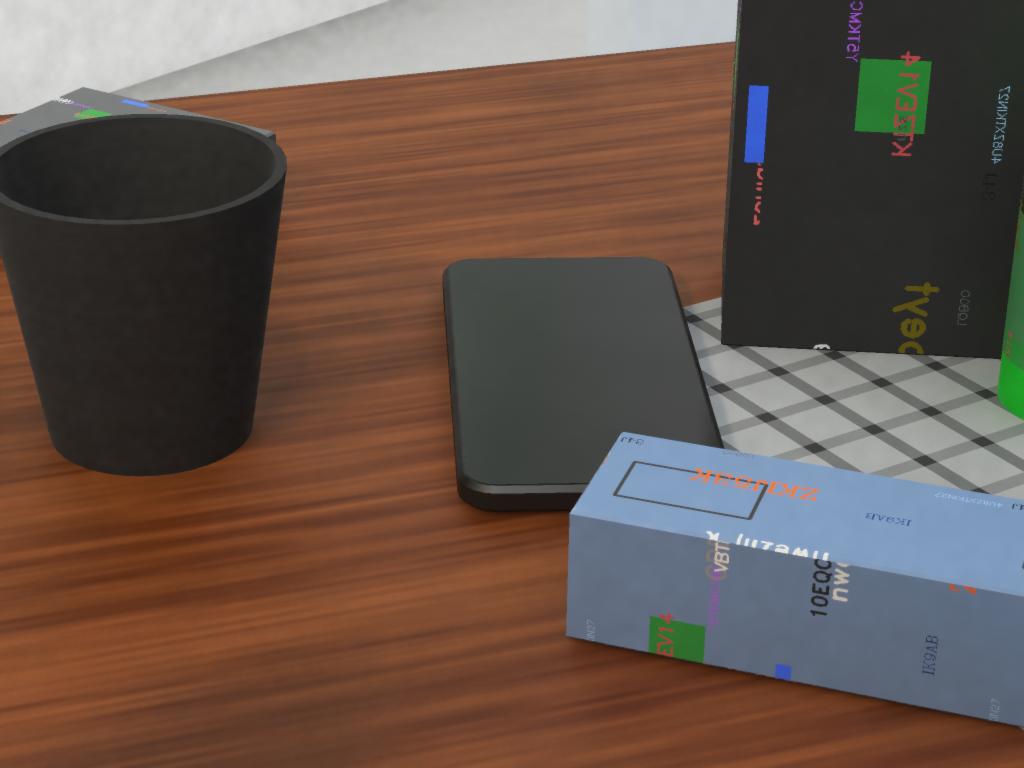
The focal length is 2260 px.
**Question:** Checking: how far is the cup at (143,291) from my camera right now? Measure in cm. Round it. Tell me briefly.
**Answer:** Somewhere near 59 centimeters.

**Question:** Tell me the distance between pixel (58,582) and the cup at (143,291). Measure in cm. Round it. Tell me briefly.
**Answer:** Approximately 8 centimeters.

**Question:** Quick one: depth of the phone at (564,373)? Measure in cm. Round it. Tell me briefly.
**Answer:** 66 centimeters from the camera.

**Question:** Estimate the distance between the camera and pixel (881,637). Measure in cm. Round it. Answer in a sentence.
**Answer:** I'd say 52 centimeters.

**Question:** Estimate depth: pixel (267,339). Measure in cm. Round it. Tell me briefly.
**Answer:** Close to 70 centimeters.

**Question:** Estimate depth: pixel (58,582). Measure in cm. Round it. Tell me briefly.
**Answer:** Roughly 57 centimeters from the viewpoint.

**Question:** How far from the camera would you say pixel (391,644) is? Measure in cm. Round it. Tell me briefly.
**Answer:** 55 centimeters or so.

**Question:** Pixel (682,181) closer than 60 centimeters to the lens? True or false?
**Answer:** False

